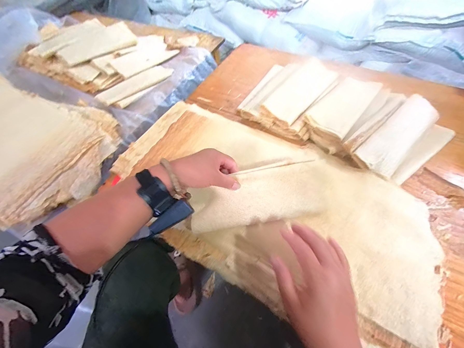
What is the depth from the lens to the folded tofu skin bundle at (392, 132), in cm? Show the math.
Opposite edges: (368, 168), (431, 104)
Actual size across the line of sight ≈ 21.4 cm
Size in the image = sqrt((431 - 368)^2 + (168 - 104)^2) = 90 px
Focal length ≈ 210 px
Distance = focal length * actual size / size in the image = 210 * 21.4 / 90 = 49.9 cm
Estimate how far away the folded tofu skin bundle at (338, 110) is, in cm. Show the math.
Opposite edges: (376, 81), (329, 153)
Actual size across the line of sight ≈ 23.2 cm
Size in the image = sqrt((376 - 329)^2 + (153 - 81)^2) = 86 px
Distance = focal length * actual size / size in the image = 210 * 23.2 / 86 = 56.7 cm
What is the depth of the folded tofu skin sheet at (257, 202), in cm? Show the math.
Opposite edges: (193, 207), (324, 185)
Actual size across the line of sight ≈ 25.4 cm
Size in the image = sqrt((324 - 193)^2 + (207 - 185)^2) = 133 px
Distance = focal length * actual size / size in the image = 210 * 25.4 / 133 = 40.1 cm
